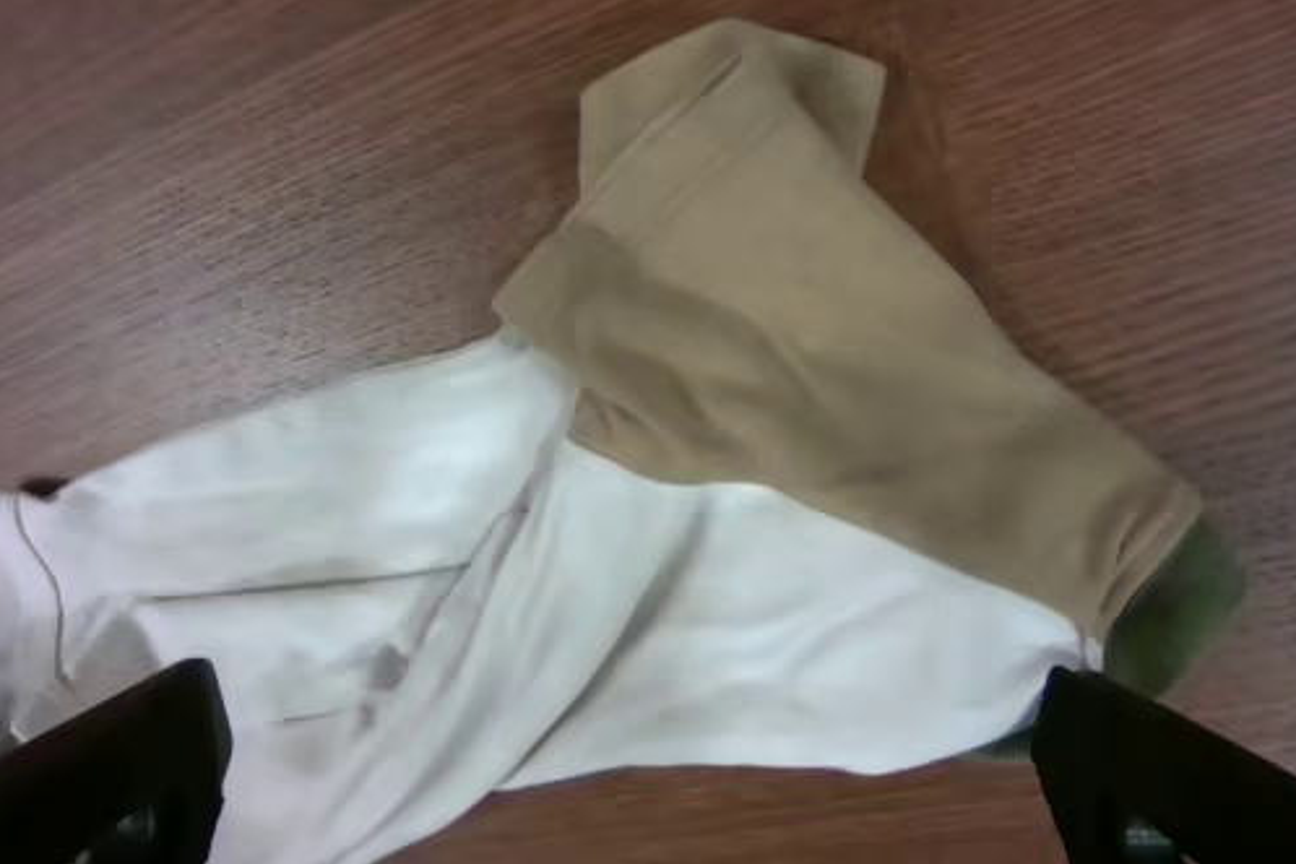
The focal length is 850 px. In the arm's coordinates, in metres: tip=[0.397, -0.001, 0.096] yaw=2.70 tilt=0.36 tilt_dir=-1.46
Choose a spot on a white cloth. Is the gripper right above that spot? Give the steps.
White cloth: at (487, 618)
Spot straight below the gripper: (738, 495)
Offset right in the image ~ -0.060 m
Offset up in the image ~ -0.033 m
Image right, in the arm's axes = (cos(yaw), sin(yaw)) = (cos(2.70), sin(2.70)) = (-0.904, 0.427)
Image up, in the arm's axes = (-sin(yaw), cos(yaw)) = (-0.427, -0.904)
Move = offset right * image right + offset up * image up = -0.060 * (-0.904, 0.427) + (-0.033) * (-0.427, -0.904) = (0.068, 0.004) m
New position = tip + move = (0.397, -0.001) + (0.068, 0.004) = (0.465, 0.003) m
Length of the move = sqrt(0.068**2 + 0.004**2) = 0.068 m
Lined up (within 0.02 m)? 0.068 >= 0.02, so no
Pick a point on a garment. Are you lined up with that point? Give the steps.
Garment: at (521, 566)
Spot straight below the gripper: (738, 495)
Offset right in the image ~ -0.051 m
Offset up in the image ~ -0.020 m
Image right, in the arm's axes = (cos(yaw), sin(yaw)) = (cos(2.70), sin(2.70)) = (-0.904, 0.427)
Image up, in the arm's axes = (-sin(yaw), cos(yaw)) = (-0.427, -0.904)
Move = offset right * image right + offset up * image up = -0.051 * (-0.904, 0.427) + (-0.020) * (-0.427, -0.904) = (0.055, -0.004) m
New position = tip + move = (0.397, -0.001) + (0.055, -0.004) = (0.452, -0.005) m
Length of the move = sqrt(0.055**2 + (-0.004)**2) = 0.055 m
Lined up (within 0.02 m)? 0.055 >= 0.02, so no
